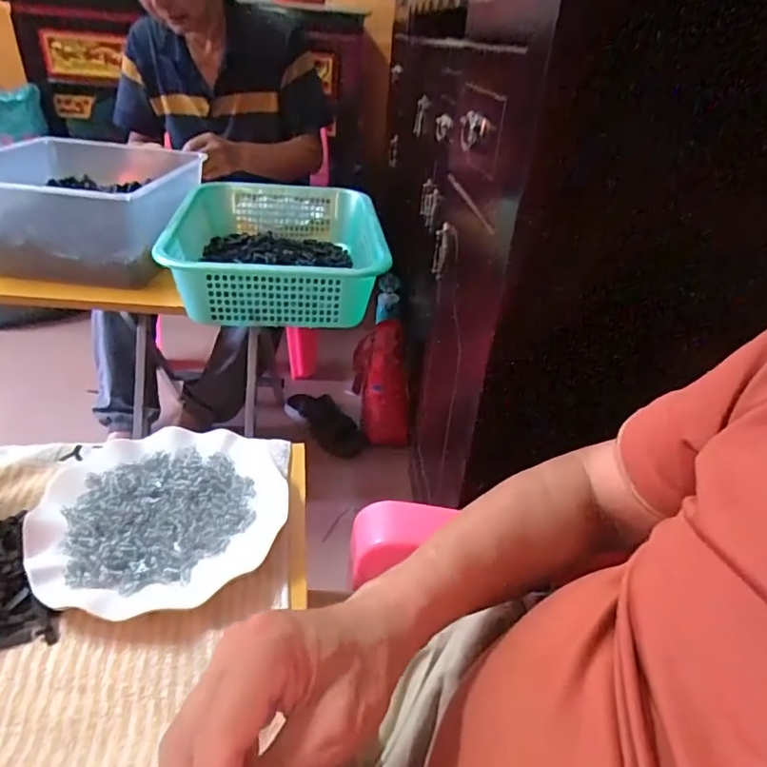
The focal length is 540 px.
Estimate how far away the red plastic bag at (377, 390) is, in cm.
129.9
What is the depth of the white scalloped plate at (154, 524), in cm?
42.3
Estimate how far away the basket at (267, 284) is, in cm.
82.7
